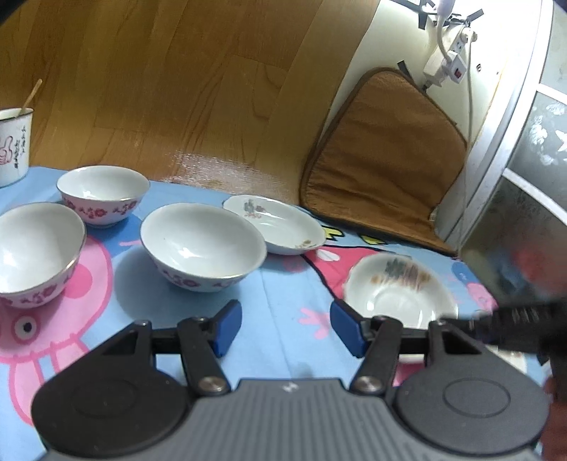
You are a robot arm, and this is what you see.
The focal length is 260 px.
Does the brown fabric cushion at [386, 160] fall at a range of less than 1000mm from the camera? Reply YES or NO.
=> YES
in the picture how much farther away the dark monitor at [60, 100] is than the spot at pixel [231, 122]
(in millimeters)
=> There isn't a dark monitor in this view.
